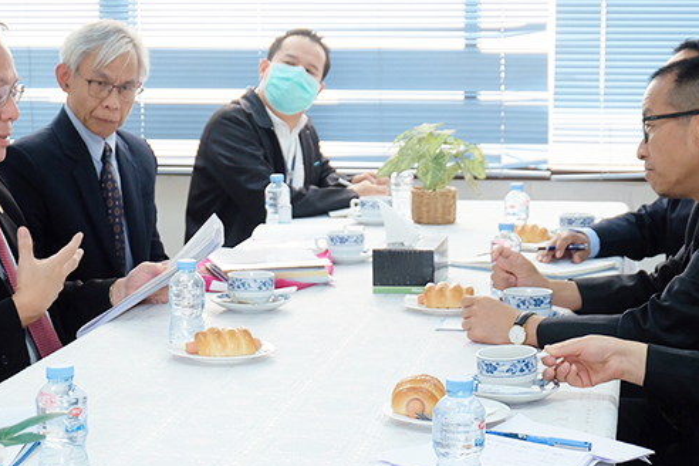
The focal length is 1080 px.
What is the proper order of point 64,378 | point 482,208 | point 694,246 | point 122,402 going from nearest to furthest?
1. point 64,378
2. point 122,402
3. point 694,246
4. point 482,208

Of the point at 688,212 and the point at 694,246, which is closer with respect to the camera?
the point at 694,246

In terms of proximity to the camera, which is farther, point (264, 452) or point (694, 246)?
point (694, 246)

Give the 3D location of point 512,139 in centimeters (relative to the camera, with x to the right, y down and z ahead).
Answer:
(71, -41, 470)

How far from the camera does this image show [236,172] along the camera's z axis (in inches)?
157

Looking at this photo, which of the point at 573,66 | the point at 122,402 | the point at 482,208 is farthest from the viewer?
the point at 573,66

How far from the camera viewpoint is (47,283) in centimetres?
222

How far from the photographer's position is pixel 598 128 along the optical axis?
15.2 ft

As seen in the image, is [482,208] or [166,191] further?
[166,191]

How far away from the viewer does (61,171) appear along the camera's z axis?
117 inches

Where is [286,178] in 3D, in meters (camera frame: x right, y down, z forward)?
(-0.24, -0.21, 4.15)

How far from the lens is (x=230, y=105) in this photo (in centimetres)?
414

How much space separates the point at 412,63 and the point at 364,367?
3003mm

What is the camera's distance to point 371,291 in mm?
2579

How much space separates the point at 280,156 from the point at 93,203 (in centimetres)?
123

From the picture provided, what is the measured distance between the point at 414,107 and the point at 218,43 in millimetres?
942

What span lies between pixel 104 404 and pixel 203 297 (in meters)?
0.49

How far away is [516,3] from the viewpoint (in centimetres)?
466

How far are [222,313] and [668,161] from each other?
104 centimetres

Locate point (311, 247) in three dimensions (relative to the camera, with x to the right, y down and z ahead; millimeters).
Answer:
(-105, 42, 3026)

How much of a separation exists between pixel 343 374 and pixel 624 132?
10.0 feet

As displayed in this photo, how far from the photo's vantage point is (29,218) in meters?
2.94

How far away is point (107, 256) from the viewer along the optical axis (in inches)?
120
